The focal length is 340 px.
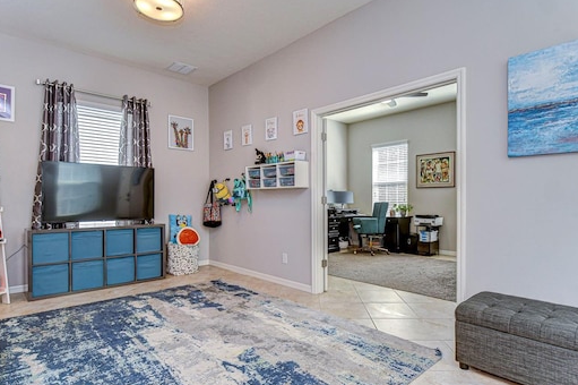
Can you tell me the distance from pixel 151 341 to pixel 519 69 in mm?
3318

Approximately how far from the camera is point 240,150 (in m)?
4.97

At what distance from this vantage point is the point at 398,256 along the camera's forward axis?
621cm

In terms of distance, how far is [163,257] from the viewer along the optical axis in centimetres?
467

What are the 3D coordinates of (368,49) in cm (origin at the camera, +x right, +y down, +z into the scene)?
(80, -143, 333)

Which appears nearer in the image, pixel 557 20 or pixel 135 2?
pixel 557 20

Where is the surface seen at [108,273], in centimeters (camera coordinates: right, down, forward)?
(-221, 99, 422)

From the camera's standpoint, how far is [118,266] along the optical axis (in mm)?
4302

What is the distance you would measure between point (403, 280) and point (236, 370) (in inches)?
114

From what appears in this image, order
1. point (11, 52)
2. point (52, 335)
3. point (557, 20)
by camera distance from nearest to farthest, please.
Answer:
1. point (557, 20)
2. point (52, 335)
3. point (11, 52)

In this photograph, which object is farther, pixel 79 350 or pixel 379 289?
pixel 379 289

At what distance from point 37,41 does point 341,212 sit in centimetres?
569

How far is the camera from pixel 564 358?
66.8 inches

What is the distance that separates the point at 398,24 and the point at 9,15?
3.91 metres

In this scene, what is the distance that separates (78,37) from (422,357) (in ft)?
15.7

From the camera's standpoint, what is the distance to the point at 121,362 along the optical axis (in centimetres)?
226

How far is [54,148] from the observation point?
164 inches

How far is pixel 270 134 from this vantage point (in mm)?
4448

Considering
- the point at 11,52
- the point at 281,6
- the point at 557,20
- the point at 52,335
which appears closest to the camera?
the point at 557,20

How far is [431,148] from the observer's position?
6.74 metres

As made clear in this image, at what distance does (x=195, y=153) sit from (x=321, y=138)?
2467 millimetres

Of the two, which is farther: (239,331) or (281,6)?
(281,6)

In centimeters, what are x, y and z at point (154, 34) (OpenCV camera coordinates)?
(-154, -181, 390)
